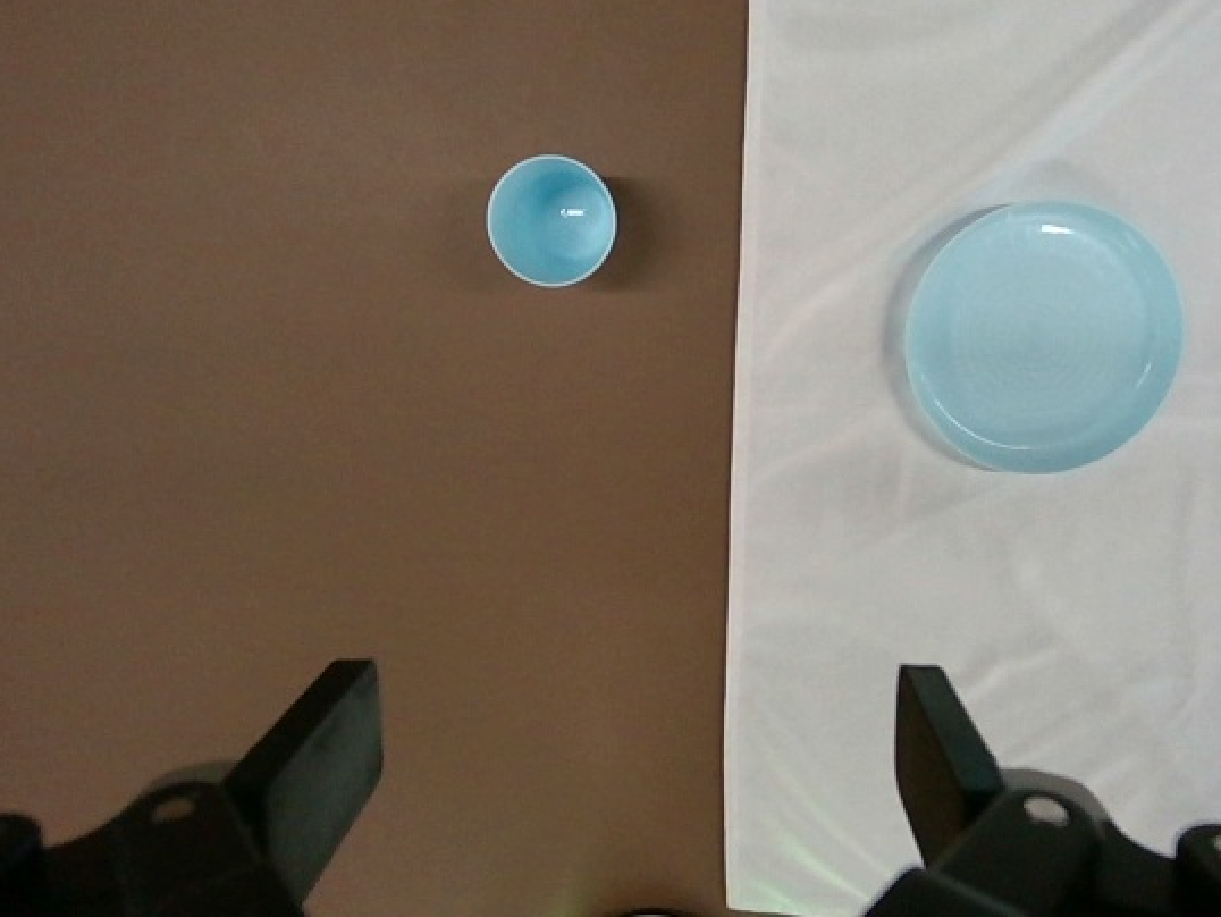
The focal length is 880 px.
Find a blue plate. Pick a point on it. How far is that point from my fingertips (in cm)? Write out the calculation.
Where the fingertips would meet: pixel (637, 714), depth ~ 16.4 cm
Blue plate: pixel (1042, 339), depth ~ 60.1 cm
Forward = object depth - fingertip depth = 60.1 - 16.4 = 43.7 cm
Right of the fingertips ~ 25.0 cm
Down from the fingertips ~ -9.1 cm
Distance = sqrt(forward**2 + right**2 + down**2) = sqrt(43.7**2 + 25.0**2 + (-9.1)**2) = 51.2 cm
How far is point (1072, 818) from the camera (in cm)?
10.3
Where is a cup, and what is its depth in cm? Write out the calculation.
Position in the image: (552, 221)
Edges: (551, 155), (551, 287)
Size in pixels = 287 - 155 = 132 px
Actual size ~ 8.4 cm
Depth = focal length * actual size / size in pixels = 880 * 8.4 / 132 = 56.0 cm
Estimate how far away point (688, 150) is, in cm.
59.3
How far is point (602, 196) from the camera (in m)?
0.589
